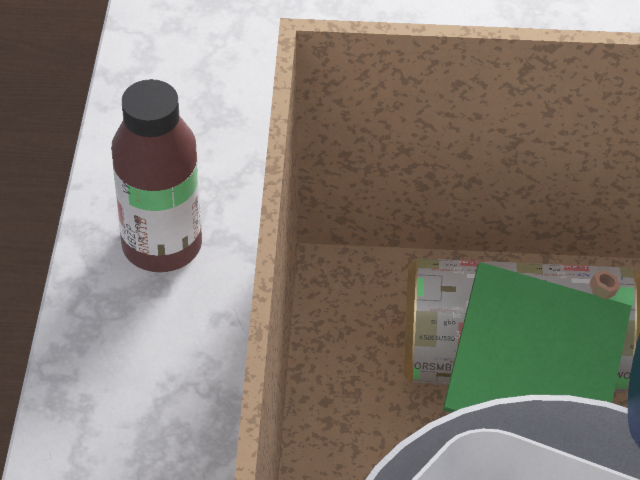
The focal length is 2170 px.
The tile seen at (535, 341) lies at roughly 109.4 cm from the camera.
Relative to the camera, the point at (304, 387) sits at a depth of 116.2 cm.
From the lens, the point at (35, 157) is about 227.0 cm away.
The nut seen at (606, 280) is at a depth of 111.4 cm.
